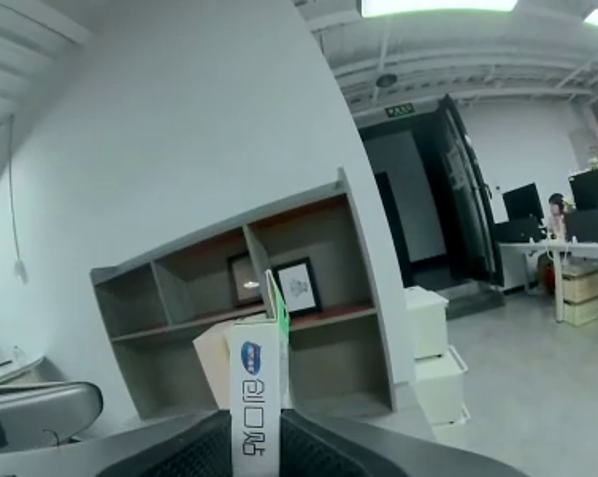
camera range gap the spot at x=62, y=309 over the spot at x=257, y=327 = 73.7cm
distance camera to the spot at x=264, y=409 = 8.4cm
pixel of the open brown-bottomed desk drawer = open brown-bottomed desk drawer not found
range to the box located at x=253, y=376 = 8.9cm
